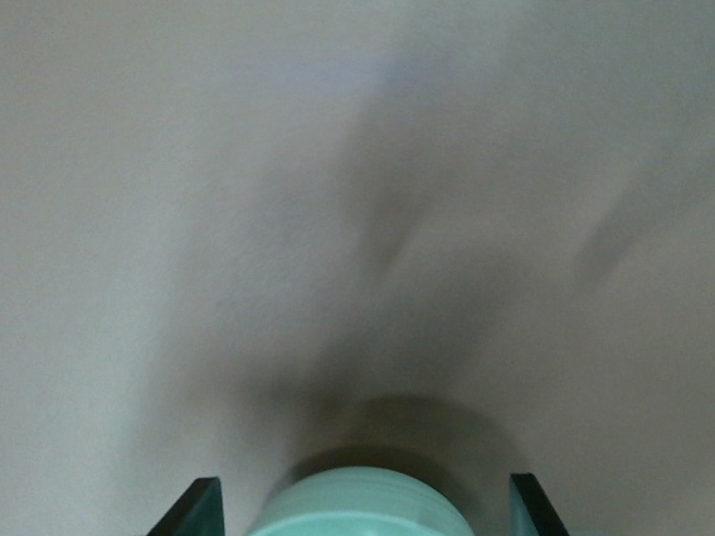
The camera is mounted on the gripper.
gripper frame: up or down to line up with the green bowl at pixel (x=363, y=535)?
down

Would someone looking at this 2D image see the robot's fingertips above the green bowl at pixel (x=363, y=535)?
yes

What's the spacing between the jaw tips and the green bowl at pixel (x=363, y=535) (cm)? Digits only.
11.4

